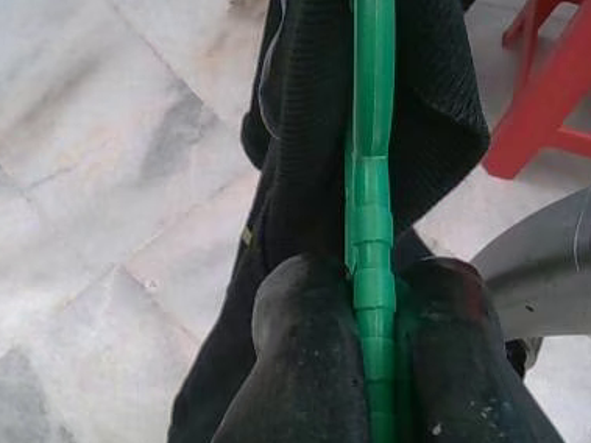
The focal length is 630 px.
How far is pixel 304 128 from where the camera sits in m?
0.112

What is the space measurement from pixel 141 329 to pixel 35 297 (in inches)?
6.14

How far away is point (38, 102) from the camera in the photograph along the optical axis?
1022mm

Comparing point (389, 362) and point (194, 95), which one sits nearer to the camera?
point (389, 362)

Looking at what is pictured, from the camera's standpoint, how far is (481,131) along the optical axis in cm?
10.9

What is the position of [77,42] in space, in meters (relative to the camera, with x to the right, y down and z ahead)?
(-0.367, -0.299, 1.080)

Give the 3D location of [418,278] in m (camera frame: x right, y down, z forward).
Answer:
(0.018, 0.008, 0.088)

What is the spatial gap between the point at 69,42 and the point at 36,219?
1.086 ft

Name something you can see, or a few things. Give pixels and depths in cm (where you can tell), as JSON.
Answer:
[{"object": "black knit garment", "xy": [440, 92], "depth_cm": 10.3}, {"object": "green hanger", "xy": [371, 122]}]

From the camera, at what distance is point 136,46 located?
3.570 ft

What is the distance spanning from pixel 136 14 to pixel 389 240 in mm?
1129

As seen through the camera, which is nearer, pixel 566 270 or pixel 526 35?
pixel 566 270

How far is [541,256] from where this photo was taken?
395mm

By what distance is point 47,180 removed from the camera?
0.962 metres

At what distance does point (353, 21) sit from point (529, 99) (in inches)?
34.82

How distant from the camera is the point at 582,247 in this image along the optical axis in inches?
14.37

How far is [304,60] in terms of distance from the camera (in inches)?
4.12

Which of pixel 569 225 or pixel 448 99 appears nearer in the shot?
pixel 448 99
